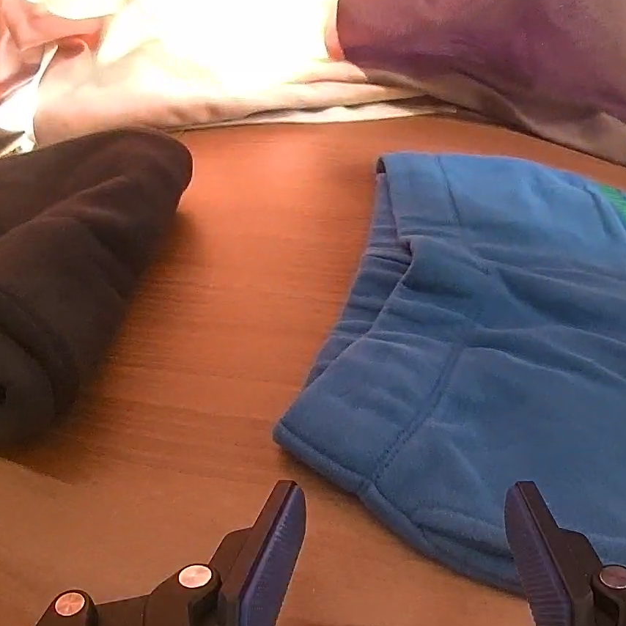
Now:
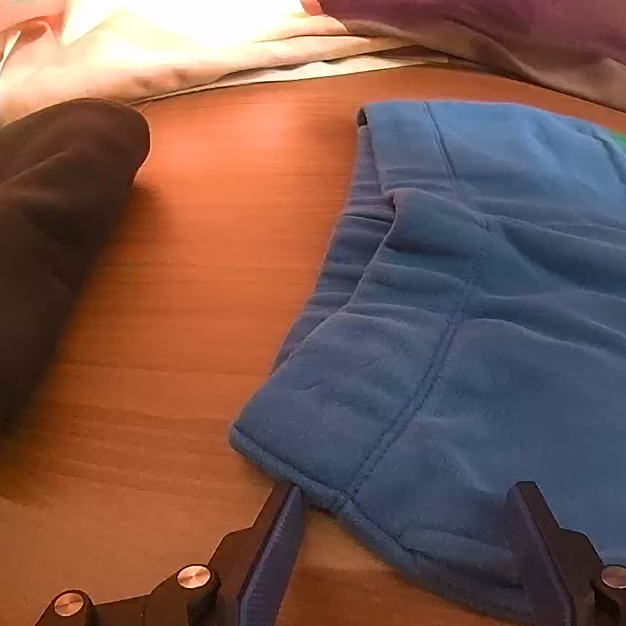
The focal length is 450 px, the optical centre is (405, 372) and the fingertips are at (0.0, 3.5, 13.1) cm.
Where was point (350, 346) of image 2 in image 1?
[374, 364]
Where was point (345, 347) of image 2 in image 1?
[370, 365]
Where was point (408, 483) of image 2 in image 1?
[419, 472]
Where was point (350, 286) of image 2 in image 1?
[371, 316]
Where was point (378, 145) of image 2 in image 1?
[395, 193]
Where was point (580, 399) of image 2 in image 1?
[558, 414]
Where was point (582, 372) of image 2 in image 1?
[560, 391]
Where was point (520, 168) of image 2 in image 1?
[516, 219]
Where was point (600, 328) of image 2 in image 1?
[576, 357]
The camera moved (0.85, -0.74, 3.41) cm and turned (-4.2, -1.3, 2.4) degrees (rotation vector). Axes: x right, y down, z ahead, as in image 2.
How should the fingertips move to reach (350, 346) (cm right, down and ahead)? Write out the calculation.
Same point in image 1: (374, 364)
Lens distortion: small
With the camera's turn undone = (374, 364) rotated by (4.2, 1.3, -2.4) degrees = (383, 332)
Parallax in x = 383 - 350 = 33 px
Pixels from centre = 383 - 405 = -22 px
Depth = (focal length × move right - pixels from centre × move ahead) / parallax = (450 × 0.85 - (-22) × 3.41) / 33 = (382.5 - (-75.02)) / 33 = 457.52 / 33 = 13.9 cm
Right of the camera = (x - centre x) × depth / focal length = (350 - 405) × 13.9 / 450 = -1.7 cm
Down from the camera = (y - centre y) × depth / focal length = (346 - 372) × 13.9 / 450 = -0.8 cm
From the fingertips = (right, down, depth) - fingertips = (-1.7, -0.8, 13.9) - (0.0, 3.5, 13.1) = (-1.7, -4.3, 0.8) cm
Would closing now pinch that exact spot? no
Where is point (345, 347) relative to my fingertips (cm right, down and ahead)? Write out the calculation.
Same point in image 1: (370, 365)
Lens distortion: small
With the camera's turn undone = (370, 365) rotated by (4.2, 1.3, -2.4) degrees = (379, 333)
Parallax in x = 379 - 345 = 34 px
Pixels from centre = 379 - 405 = -26 px
Depth = (focal length × move right - pixels from centre × move ahead) / parallax = (450 × 0.85 - (-26) × 3.41) / 34 = (382.5 - (-88.66)) / 34 = 471.16 / 34 = 13.9 cm
Right of the camera = (x - centre x) × depth / focal length = (345 - 405) × 13.9 / 450 = -1.9 cm
Down from the camera = (y - centre y) × depth / focal length = (347 - 372) × 13.9 / 450 = -0.8 cm
From the fingertips = (right, down, depth) - fingertips = (-1.9, -0.8, 13.9) - (0.0, 3.5, 13.1) = (-1.9, -4.3, 0.8) cm
Would closing now pinch that exact spot? no
